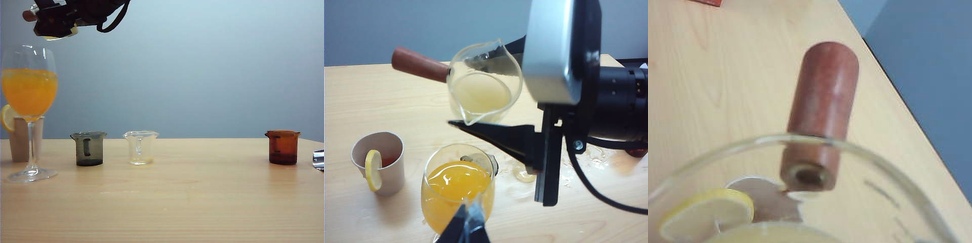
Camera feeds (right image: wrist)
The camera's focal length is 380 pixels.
Q: Depth reading at the brown wooden handle near (820,112) in meters?
A: 0.10 metres
Q: Not the pixel distance, the real one: how far is the brown wooden handle near (820,112) from the spot at (966,140) in meters?
A: 1.75 metres
Q: How far apart, point to point, are the spot at (929,34) and the spot at (933,174) in meters?
A: 1.49 metres
